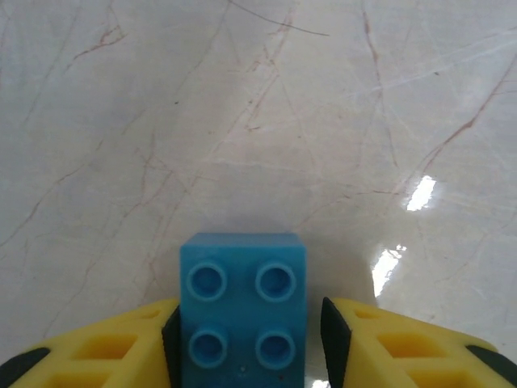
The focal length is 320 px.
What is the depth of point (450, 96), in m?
0.094
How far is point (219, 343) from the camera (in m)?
0.076
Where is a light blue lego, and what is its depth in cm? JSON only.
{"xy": [243, 307], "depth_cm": 7.6}
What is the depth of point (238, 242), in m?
0.079
